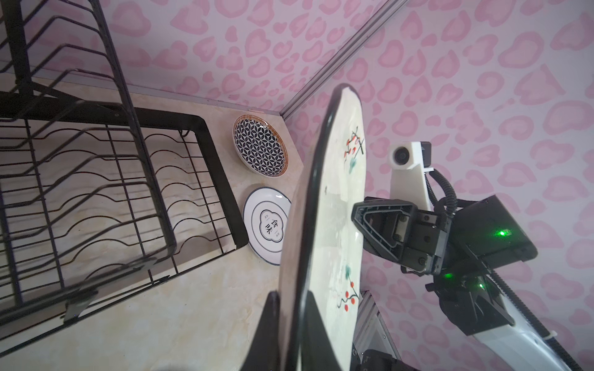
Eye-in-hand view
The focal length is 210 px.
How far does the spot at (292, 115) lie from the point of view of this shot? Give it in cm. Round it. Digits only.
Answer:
86
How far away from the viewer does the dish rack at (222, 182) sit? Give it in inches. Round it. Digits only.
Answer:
17
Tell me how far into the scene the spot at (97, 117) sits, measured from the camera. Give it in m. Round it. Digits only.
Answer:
0.35
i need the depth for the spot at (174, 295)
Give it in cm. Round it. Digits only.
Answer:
35
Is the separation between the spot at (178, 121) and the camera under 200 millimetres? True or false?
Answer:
False
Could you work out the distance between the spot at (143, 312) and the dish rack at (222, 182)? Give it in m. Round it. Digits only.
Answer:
0.24
